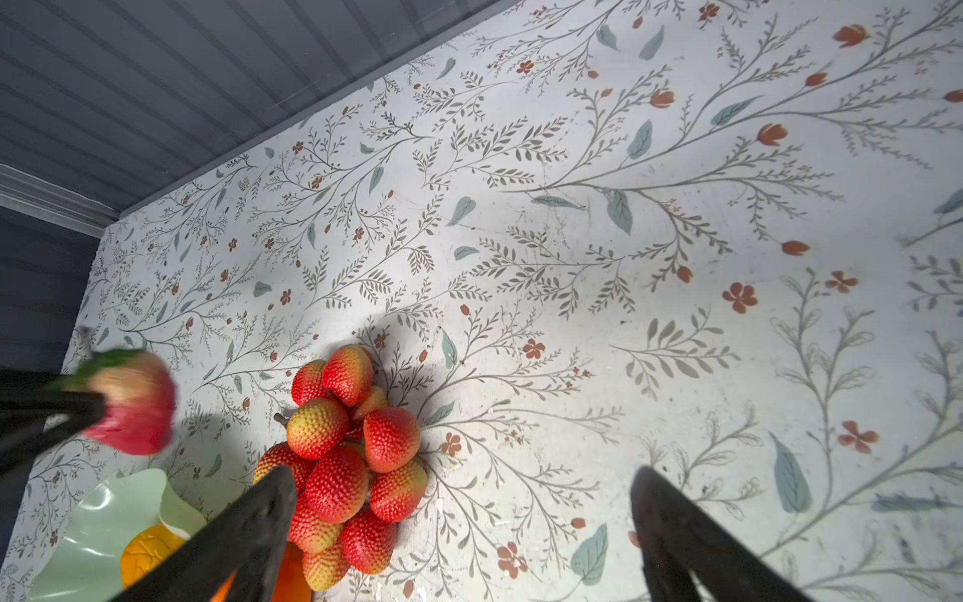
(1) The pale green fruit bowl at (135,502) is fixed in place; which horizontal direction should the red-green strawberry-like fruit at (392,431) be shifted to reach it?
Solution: Left
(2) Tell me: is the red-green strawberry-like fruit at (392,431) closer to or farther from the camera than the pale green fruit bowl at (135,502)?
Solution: Closer
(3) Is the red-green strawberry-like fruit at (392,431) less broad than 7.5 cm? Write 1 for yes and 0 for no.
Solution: 1
